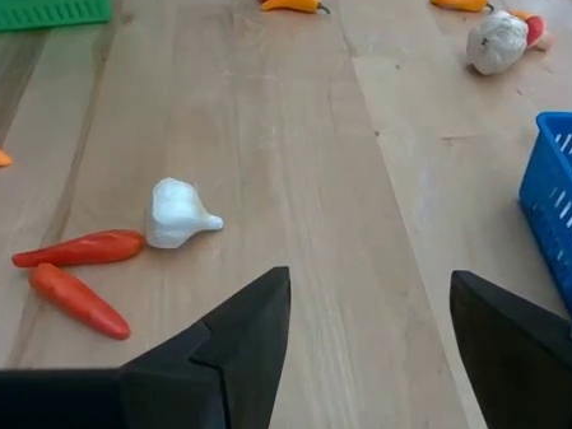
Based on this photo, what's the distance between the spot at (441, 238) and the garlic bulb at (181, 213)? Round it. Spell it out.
Six inches.
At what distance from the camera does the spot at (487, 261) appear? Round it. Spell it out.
Nine inches.
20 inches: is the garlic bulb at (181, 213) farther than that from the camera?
Nope.
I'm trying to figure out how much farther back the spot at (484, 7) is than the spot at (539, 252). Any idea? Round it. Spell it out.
Seven inches.
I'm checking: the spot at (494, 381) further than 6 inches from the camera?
Nope.
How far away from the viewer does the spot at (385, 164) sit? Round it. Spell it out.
Eleven inches.
